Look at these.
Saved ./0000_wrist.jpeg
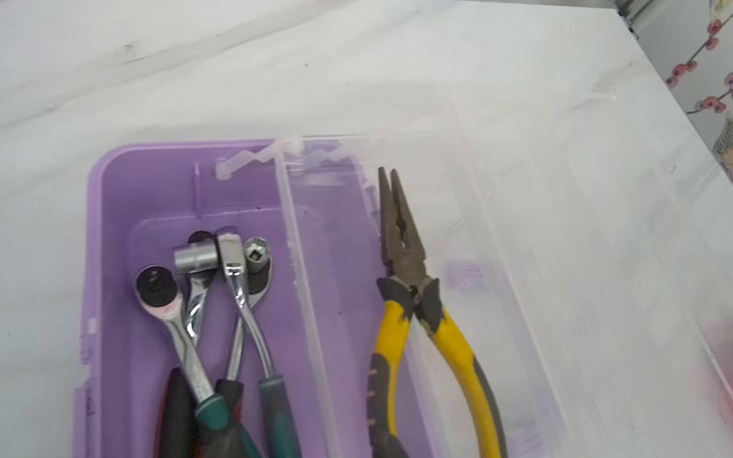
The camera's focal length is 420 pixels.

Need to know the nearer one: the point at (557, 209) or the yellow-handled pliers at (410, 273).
yellow-handled pliers at (410, 273)
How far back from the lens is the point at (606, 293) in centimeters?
38.5
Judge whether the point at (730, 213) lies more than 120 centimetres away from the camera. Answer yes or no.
no
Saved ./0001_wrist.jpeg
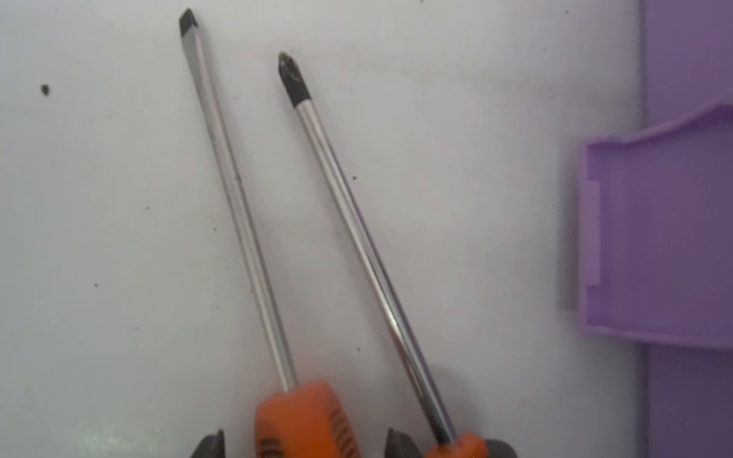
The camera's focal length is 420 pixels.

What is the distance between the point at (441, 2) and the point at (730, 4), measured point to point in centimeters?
6.6
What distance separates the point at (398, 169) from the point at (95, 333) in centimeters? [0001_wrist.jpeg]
9.1
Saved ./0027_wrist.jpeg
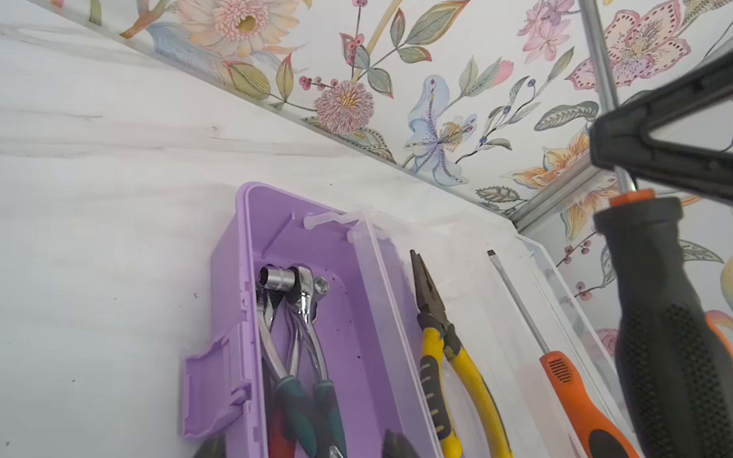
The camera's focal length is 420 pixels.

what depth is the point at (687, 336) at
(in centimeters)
14.6
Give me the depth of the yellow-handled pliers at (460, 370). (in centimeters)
32.1
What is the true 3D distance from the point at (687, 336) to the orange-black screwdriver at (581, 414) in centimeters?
18.1
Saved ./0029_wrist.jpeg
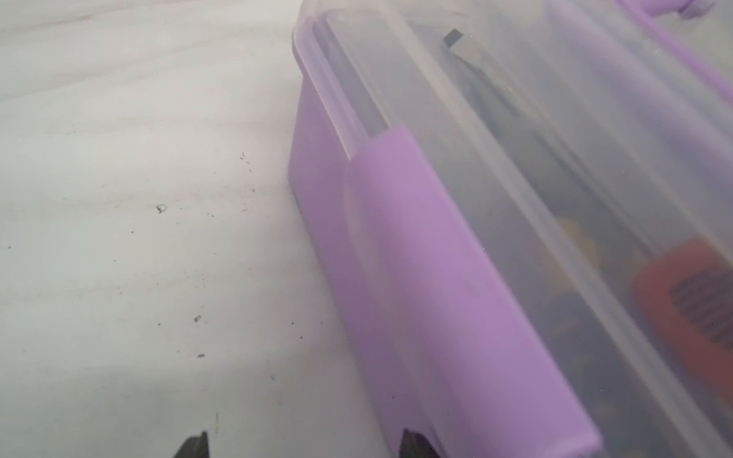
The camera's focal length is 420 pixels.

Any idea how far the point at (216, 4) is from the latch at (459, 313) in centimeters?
28.1
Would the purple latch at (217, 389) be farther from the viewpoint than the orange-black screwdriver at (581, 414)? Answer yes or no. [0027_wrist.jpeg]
no
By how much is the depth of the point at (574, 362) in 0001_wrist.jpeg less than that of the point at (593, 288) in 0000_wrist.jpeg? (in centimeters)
26.1
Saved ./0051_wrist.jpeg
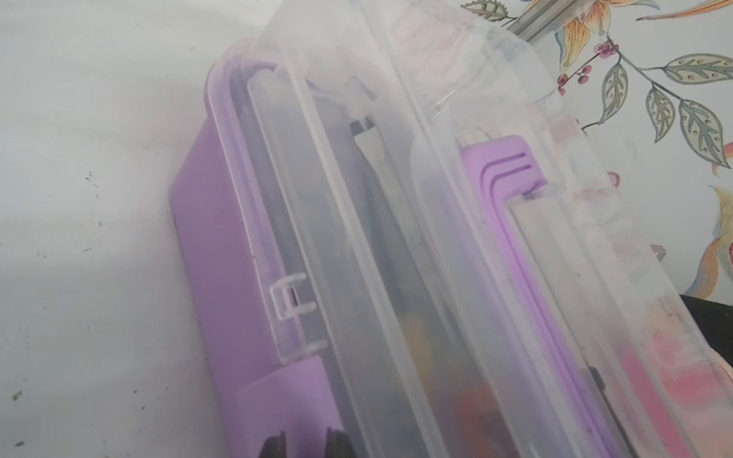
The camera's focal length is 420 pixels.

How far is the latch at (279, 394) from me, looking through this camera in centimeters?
11.3
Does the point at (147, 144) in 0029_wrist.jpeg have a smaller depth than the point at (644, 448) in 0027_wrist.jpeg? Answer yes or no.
no
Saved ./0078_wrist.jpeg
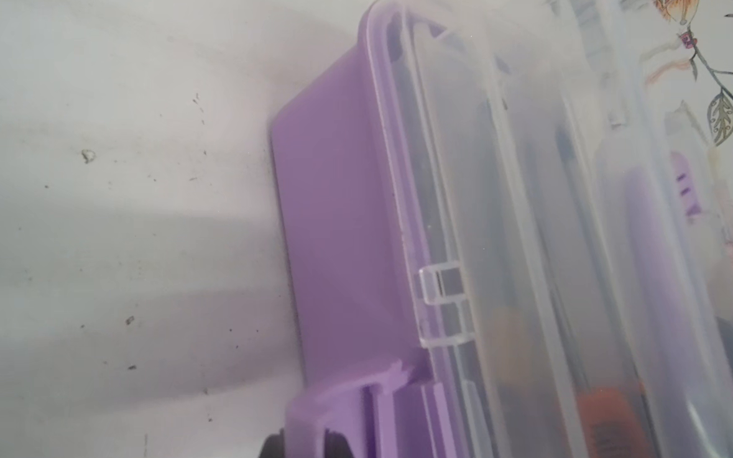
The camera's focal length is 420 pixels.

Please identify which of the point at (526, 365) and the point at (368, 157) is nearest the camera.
point at (526, 365)
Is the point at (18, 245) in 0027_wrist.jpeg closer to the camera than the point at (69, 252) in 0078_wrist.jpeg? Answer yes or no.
no
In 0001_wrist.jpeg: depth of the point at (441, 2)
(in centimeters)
12.9
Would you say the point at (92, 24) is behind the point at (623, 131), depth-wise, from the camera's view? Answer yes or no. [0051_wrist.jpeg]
no
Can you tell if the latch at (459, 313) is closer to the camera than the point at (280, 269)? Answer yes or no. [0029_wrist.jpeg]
yes
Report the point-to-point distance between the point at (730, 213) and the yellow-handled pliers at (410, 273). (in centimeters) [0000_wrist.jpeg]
43.2
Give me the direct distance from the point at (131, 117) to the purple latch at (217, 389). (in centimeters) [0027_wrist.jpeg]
26.3
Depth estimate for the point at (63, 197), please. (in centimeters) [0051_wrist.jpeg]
15.4
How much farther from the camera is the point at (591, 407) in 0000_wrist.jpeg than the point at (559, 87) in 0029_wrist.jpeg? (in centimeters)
23.4
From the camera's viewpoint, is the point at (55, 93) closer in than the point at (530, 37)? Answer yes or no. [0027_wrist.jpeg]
yes
